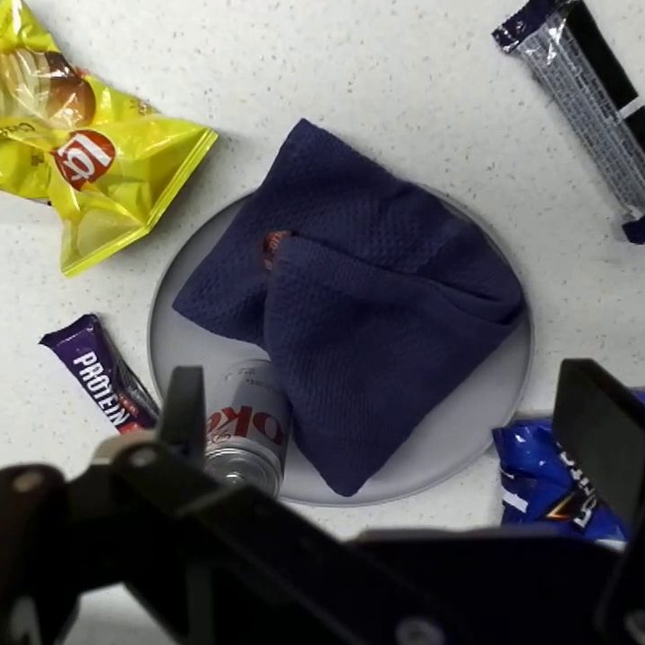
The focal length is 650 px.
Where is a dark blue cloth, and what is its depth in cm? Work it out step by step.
Location: (381, 307)
Endpoints: (244, 204), (444, 397)
Span in the image = sqrt((444 - 244)**2 + (397 - 204)**2) = 278 px
Physical span ~ 18.8 cm
Distance from the camera = focal length * physical span / span in the image = 650 * 18.8 / 278 = 44.0 cm
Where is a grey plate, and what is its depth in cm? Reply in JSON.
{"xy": [449, 440], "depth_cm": 48.2}
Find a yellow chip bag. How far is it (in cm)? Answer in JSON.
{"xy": [34, 133], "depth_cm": 37.4}
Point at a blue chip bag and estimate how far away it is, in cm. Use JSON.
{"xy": [548, 491], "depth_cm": 46.1}
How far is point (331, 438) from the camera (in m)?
0.44
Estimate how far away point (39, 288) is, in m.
0.47
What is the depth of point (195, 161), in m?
0.38
